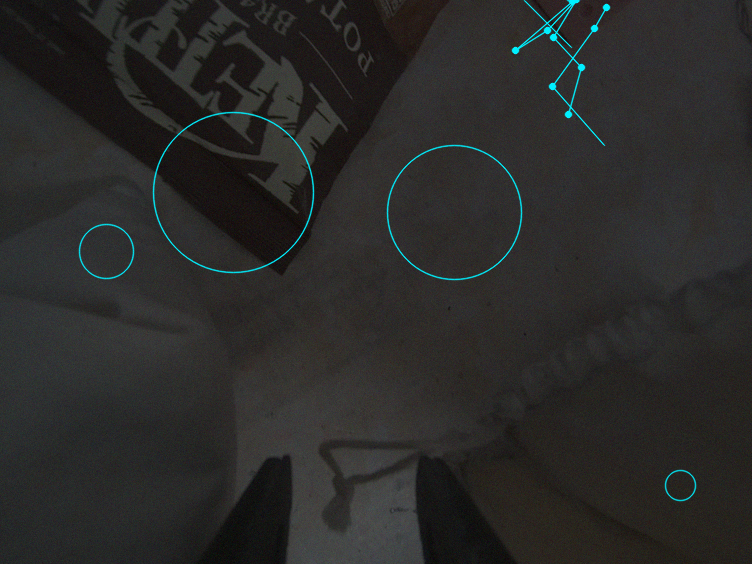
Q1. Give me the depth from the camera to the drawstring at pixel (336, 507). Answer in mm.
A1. I'd say 171 mm.

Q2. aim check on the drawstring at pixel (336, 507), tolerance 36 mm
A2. no

